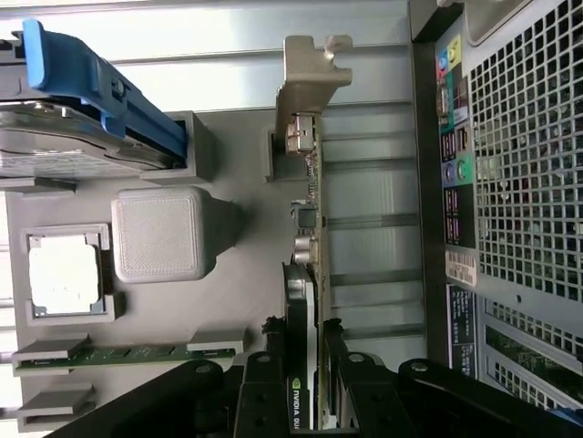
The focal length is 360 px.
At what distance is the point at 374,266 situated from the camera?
257mm

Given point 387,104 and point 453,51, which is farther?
point 387,104

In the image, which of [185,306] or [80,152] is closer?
[80,152]

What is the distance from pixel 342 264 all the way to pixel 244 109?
129mm

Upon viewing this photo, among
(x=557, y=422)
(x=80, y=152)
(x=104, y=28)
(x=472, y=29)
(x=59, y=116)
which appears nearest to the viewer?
(x=557, y=422)

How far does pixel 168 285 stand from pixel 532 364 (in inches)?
8.74

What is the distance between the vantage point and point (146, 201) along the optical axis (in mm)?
107

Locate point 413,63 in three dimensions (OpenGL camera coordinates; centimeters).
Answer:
(8.1, 10.6, -23.6)

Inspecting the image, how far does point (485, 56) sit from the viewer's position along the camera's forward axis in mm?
180

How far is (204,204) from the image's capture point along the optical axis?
0.364ft

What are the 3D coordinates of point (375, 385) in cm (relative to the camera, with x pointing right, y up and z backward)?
(2.1, -4.1, -9.0)

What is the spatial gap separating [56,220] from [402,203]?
0.239 meters

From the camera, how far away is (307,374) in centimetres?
14.1

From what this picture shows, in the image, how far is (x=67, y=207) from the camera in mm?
242

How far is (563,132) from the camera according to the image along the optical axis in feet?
0.441

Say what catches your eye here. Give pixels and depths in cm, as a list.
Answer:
- gpu (311, 220): 15.5 cm

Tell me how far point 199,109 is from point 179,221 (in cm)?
16.6

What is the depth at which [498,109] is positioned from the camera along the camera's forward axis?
0.566 ft
